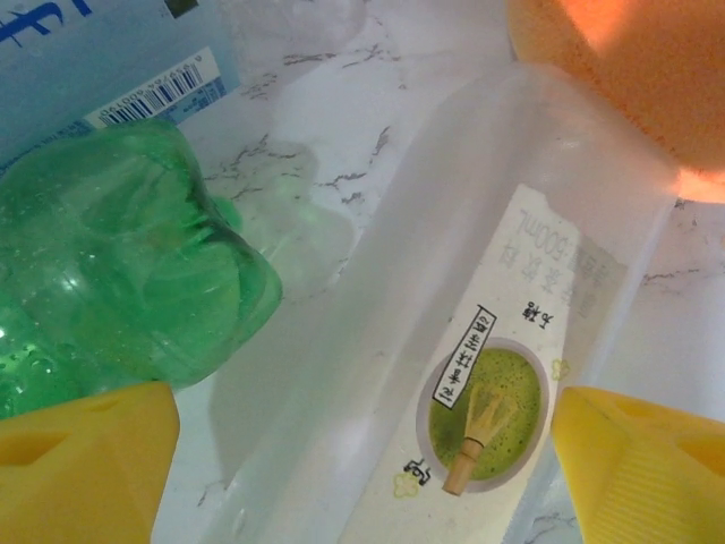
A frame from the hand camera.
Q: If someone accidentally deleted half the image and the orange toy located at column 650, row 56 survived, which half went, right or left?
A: Left.
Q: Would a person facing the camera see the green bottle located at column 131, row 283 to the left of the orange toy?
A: No.
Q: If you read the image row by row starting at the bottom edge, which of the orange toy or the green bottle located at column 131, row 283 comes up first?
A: The green bottle.
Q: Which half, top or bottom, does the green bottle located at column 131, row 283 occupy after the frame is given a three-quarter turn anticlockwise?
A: Top.
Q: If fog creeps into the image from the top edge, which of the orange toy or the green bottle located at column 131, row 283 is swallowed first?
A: The orange toy.
